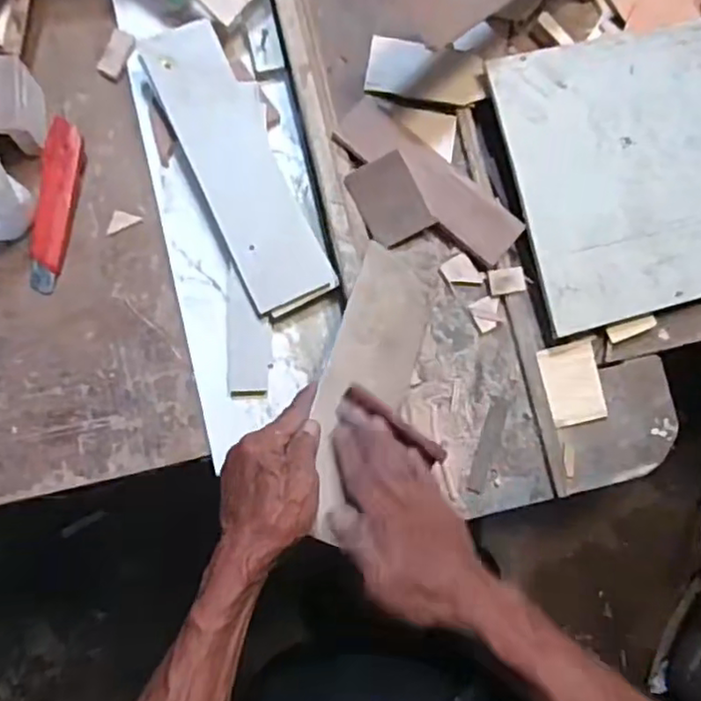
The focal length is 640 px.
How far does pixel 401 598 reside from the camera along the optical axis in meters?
0.407

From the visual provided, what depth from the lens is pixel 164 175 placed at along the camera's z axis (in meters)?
0.621

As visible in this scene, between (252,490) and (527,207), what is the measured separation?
0.355 m

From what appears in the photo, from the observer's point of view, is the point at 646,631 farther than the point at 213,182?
Yes

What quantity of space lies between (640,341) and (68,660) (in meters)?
1.140

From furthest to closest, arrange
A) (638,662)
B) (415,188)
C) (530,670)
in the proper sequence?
(638,662) > (415,188) > (530,670)

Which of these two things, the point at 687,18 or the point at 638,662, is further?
the point at 638,662

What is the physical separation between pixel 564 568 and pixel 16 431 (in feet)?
3.606

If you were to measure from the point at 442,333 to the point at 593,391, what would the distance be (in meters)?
0.152

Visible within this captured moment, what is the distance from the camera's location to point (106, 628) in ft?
3.773

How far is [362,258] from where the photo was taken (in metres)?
0.566

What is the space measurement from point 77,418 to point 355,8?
0.452 meters

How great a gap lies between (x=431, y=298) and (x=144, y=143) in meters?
0.294

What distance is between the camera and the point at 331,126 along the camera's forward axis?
2.011ft

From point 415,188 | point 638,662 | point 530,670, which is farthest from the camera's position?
point 638,662

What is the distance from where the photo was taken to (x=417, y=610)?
0.405m

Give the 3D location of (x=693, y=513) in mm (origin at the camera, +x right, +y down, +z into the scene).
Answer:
(720, 346, 1250)

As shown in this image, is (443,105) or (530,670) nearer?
(530,670)

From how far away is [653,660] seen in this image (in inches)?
46.82

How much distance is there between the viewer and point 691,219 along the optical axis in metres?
0.603

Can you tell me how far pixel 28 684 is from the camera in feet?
3.877

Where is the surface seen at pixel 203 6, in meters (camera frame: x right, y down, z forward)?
(-0.122, -0.289, 0.618)

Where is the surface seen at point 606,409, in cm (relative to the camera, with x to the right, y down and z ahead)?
(24.0, 5.8, 57.8)
